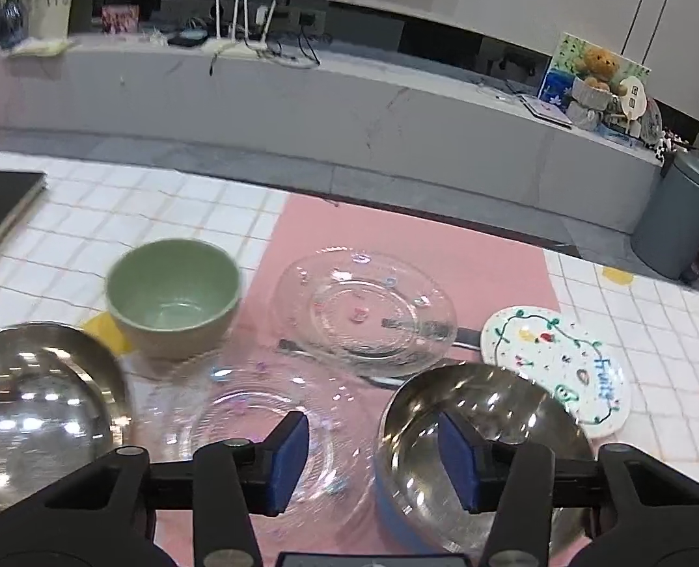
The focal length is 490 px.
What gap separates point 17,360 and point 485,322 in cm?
36.5

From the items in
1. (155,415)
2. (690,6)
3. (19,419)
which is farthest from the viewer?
(690,6)

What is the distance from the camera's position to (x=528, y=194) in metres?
1.55

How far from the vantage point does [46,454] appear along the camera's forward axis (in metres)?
0.22

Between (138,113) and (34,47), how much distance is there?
0.51m

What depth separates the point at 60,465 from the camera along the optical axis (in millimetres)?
215

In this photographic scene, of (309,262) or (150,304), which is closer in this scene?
(150,304)

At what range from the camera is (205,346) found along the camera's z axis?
31.4 cm

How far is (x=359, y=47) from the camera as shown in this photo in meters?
1.54

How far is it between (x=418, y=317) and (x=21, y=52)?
168.5 cm

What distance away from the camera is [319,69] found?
1.34 m

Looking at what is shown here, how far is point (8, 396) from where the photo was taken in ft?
0.72

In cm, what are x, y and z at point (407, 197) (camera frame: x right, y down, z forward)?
(17.3, -26.3, 145.8)

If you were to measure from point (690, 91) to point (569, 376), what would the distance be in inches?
70.40

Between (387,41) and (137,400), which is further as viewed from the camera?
(387,41)

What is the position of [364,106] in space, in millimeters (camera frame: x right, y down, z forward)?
(40, -533, 1401)

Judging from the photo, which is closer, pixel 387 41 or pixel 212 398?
pixel 212 398

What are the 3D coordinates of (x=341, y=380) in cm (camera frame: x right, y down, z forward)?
(-0.6, 6.9, 34.3)

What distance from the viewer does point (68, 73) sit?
4.321ft

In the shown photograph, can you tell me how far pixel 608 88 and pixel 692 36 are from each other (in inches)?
19.71

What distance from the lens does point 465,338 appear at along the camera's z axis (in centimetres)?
40.2

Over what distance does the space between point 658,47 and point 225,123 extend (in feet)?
5.15

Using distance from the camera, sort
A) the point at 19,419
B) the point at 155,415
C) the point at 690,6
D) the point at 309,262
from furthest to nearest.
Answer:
1. the point at 690,6
2. the point at 309,262
3. the point at 155,415
4. the point at 19,419
